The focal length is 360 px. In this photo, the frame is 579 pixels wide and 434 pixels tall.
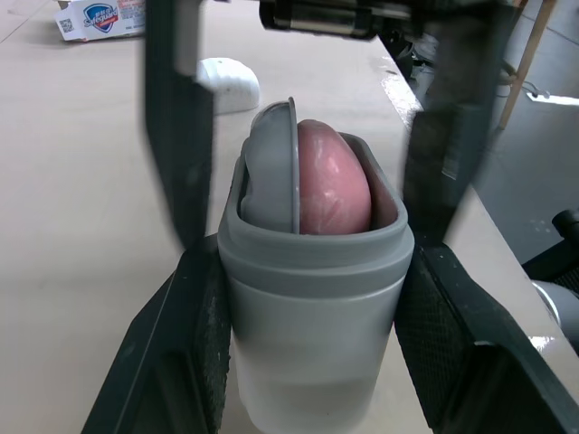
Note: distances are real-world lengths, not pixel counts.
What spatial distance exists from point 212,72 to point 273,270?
9.63 inches

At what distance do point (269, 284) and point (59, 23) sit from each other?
0.39m

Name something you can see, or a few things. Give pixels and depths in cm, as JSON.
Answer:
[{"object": "soap case", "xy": [312, 308], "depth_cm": 6.7}, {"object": "lid", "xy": [272, 166], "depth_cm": 7.3}]

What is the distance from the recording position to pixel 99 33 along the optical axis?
1.149ft

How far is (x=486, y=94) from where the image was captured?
0.274 feet

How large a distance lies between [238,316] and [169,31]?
63 millimetres

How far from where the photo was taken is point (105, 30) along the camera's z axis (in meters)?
0.35

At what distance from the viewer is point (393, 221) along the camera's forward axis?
0.07 m

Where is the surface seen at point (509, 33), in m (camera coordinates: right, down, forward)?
(0.051, -0.043, 0.083)

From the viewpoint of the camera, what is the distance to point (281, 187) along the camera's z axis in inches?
2.81

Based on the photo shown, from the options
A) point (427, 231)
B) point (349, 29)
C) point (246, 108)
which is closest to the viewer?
point (427, 231)

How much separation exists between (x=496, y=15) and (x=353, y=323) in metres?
0.08

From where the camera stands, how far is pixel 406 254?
0.234 ft

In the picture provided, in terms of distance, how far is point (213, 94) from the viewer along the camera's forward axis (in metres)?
0.09

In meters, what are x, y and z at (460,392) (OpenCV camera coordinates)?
(0.029, 0.031, 0.061)

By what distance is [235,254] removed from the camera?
0.07m

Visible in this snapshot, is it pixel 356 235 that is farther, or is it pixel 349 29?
pixel 349 29

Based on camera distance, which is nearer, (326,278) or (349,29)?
(326,278)
